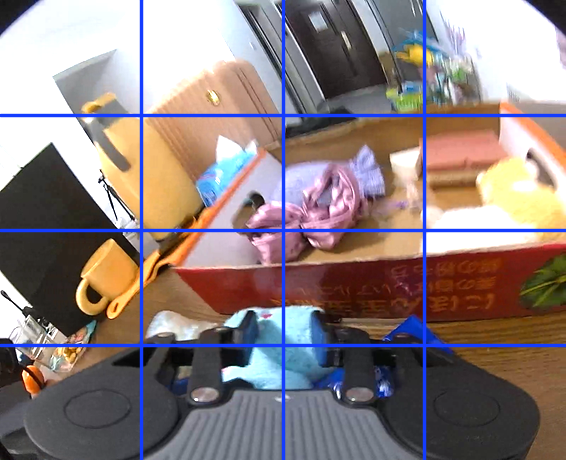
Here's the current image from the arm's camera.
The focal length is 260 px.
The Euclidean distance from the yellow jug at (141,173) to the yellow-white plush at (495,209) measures 493 millimetres.
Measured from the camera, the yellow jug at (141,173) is 405 millimetres away.
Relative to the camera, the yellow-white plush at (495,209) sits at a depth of 129 millimetres.
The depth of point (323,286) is 157 millimetres.
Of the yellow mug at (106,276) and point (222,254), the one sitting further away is the yellow mug at (106,276).
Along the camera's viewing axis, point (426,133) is 251 millimetres out.
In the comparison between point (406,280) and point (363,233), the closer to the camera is point (406,280).
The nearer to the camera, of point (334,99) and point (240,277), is point (240,277).
